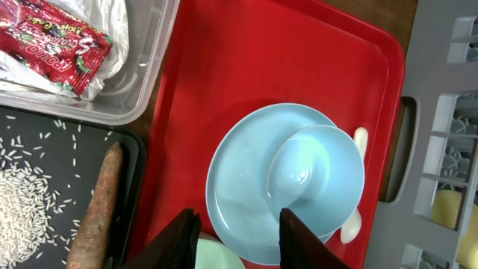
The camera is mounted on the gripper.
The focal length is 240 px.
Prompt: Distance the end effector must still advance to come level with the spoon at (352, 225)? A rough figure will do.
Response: Approx. 16 cm

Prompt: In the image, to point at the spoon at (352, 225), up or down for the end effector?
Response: Down

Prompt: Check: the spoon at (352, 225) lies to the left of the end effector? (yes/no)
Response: No

